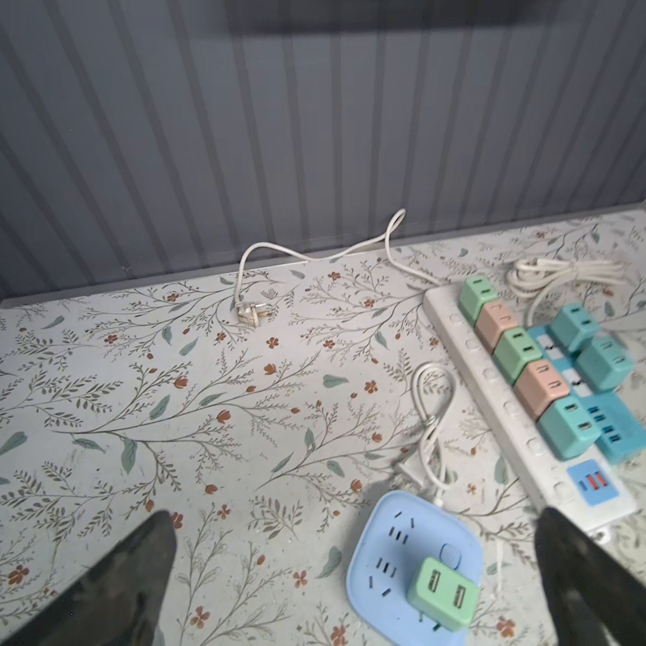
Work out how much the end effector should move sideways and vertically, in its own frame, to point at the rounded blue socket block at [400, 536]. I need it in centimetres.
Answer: 4.2 cm right, then 20.4 cm down
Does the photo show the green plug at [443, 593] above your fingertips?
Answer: Nope
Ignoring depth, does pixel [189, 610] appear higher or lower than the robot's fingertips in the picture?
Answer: Lower
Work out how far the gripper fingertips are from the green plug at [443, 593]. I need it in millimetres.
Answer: 206 mm
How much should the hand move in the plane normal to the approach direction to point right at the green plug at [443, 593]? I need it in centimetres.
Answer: 6.3 cm right, then 17.8 cm down
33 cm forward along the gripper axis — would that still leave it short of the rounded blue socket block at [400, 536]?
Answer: Nope
